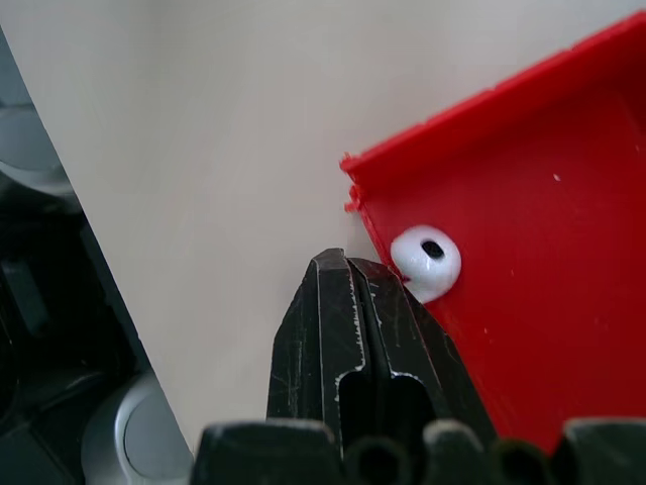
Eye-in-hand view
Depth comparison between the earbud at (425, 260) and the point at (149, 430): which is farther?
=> The point at (149, 430)
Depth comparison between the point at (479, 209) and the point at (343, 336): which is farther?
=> The point at (479, 209)
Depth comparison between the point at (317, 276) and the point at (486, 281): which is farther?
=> The point at (486, 281)
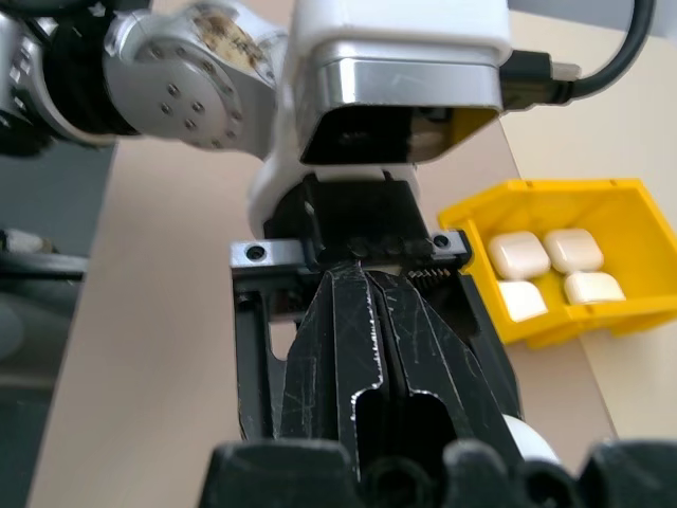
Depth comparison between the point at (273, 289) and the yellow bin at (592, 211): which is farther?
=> The yellow bin at (592, 211)
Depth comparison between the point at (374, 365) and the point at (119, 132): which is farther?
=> The point at (119, 132)
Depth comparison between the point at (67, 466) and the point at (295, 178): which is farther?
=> The point at (67, 466)
